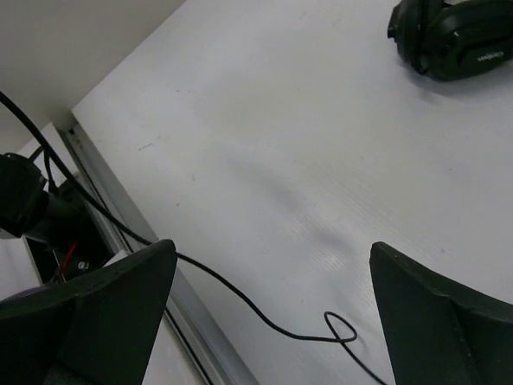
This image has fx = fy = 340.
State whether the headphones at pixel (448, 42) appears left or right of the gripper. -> right
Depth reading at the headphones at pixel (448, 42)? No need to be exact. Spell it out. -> three hundred fifteen millimetres
